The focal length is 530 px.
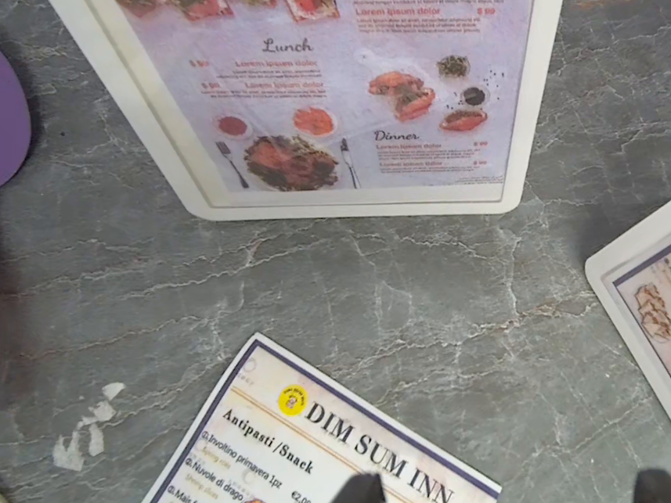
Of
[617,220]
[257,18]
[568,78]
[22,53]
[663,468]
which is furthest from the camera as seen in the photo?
[22,53]

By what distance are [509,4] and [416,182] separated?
0.10m

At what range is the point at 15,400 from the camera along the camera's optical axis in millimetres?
303

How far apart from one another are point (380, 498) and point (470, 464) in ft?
0.57

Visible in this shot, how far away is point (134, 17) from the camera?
0.654 ft

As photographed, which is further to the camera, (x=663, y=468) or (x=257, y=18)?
(x=663, y=468)

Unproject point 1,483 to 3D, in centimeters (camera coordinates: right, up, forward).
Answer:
(-13.7, -9.3, 29.6)

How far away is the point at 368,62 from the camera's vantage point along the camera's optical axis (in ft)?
0.66

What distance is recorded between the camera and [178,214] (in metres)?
0.31

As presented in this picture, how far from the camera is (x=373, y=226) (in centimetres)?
29.0

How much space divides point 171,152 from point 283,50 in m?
0.08

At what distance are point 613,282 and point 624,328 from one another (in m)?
0.03

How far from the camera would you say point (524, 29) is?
6.98 inches

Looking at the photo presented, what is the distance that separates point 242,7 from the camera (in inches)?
7.45

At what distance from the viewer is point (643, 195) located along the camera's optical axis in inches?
10.46

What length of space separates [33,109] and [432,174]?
0.22 metres

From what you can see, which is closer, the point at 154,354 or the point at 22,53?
the point at 154,354

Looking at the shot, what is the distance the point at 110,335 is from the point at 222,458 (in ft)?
0.26

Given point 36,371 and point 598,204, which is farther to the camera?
point 36,371

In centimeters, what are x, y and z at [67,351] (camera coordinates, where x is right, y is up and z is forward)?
(-11.8, -4.2, 30.4)

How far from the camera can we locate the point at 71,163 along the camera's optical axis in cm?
32.5

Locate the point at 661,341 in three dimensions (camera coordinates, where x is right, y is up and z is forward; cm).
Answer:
(15.5, -4.2, 22.5)

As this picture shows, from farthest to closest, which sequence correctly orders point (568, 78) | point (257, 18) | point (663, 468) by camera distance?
point (568, 78) → point (663, 468) → point (257, 18)
